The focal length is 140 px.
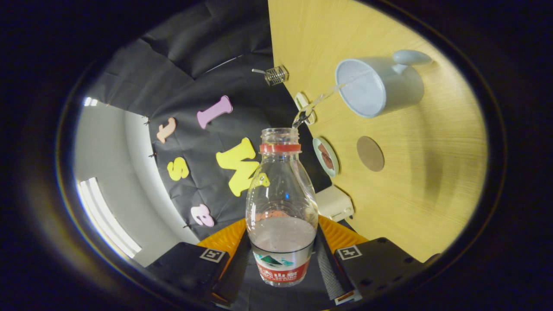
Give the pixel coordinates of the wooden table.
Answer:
[431,172]

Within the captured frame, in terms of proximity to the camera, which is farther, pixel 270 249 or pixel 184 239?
pixel 184 239

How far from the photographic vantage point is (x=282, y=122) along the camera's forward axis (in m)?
0.82

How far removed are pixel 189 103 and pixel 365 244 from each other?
4.099 ft

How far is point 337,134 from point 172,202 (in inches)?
57.83

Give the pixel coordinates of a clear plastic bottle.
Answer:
[281,203]

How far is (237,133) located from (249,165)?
0.25 metres

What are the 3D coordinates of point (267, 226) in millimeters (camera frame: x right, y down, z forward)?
(-9, 54, 91)

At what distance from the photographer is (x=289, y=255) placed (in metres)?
0.09

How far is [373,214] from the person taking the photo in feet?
1.39

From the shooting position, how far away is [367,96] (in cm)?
11.4

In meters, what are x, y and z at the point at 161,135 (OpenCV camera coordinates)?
(-1.083, -0.262, 0.921)

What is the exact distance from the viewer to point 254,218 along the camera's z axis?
0.10 metres

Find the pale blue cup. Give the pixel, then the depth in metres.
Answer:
(378,86), 0.092 metres

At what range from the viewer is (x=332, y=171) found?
63.6 centimetres

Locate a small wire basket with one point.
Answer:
(275, 74)

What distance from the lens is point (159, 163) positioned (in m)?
0.97

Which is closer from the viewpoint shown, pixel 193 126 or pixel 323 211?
pixel 323 211

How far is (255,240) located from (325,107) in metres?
0.47

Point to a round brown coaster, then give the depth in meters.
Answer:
(370, 153), 0.303 meters

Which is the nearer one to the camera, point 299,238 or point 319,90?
point 299,238

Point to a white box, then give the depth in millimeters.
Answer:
(333,202), 544 millimeters

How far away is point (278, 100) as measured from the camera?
0.81 m
